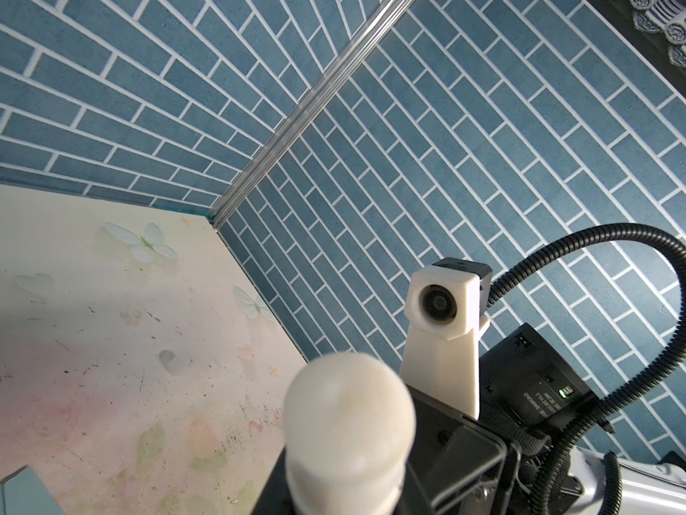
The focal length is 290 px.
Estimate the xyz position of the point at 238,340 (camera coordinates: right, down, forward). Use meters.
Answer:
(-0.197, 0.149, 0.529)

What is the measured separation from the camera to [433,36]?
2.101 feet

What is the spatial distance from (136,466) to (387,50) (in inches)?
31.32

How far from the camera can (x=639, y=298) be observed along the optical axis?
0.539 m

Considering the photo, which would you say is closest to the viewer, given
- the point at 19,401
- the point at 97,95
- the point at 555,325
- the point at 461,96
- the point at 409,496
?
the point at 409,496

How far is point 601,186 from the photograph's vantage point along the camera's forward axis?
557 millimetres

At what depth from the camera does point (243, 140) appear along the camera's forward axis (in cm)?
65.7

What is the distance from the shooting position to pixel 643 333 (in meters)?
0.537

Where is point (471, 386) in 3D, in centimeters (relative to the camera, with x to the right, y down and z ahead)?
(7.0, 6.6, 15.3)

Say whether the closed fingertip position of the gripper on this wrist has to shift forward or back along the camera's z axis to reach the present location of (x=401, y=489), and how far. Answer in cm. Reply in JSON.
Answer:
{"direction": "back", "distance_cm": 2.5}

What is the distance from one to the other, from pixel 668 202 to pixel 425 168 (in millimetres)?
422

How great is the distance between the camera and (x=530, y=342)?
20.6 cm

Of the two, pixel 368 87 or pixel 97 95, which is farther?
pixel 368 87

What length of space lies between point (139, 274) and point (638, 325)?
0.887 m

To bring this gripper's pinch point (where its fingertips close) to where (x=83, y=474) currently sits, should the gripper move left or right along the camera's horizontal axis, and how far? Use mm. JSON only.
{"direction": "left", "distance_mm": 243}

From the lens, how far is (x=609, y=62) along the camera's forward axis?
0.555 m

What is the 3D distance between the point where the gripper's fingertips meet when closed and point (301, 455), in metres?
0.047

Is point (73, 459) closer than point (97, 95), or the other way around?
point (73, 459)

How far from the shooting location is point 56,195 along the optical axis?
431 mm

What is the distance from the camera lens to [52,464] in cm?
24.2

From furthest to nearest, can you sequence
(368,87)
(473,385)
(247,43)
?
(368,87) → (247,43) → (473,385)

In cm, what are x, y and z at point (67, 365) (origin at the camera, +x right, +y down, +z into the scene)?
(-30.1, 11.0, 30.0)

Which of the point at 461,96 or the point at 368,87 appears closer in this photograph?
the point at 461,96

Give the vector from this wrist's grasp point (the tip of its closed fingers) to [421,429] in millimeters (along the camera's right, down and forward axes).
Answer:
(43, 26, 56)

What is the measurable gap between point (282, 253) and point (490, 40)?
609 mm

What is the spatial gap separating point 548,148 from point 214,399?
2.379 ft

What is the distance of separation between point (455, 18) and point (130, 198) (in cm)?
73.1
